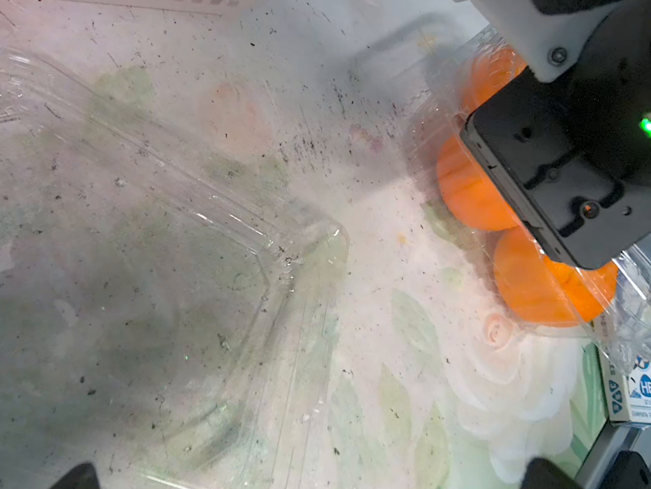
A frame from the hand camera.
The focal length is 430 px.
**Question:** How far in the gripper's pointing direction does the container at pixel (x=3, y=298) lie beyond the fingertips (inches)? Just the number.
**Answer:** 3.2

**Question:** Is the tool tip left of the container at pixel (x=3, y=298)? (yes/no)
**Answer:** no

